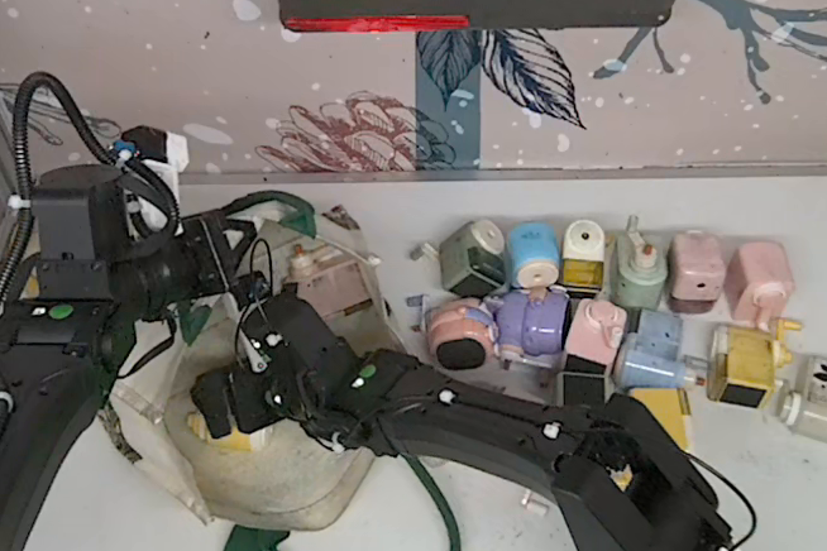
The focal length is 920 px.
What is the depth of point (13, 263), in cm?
64.5
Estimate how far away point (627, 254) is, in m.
1.061
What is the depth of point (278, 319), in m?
0.784
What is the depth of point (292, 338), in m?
0.777
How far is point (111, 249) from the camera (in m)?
0.667
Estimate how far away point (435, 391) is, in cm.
73.2
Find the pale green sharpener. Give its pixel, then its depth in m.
(640, 282), 1.047 m
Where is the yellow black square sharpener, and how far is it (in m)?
(741, 363), 0.992 m
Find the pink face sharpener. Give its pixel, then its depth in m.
(459, 330), 1.001 m
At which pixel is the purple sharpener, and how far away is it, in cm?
(540, 325), 101.0 cm
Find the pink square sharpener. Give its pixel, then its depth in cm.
(763, 276), 103.5 cm
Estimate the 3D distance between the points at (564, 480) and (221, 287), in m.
0.310
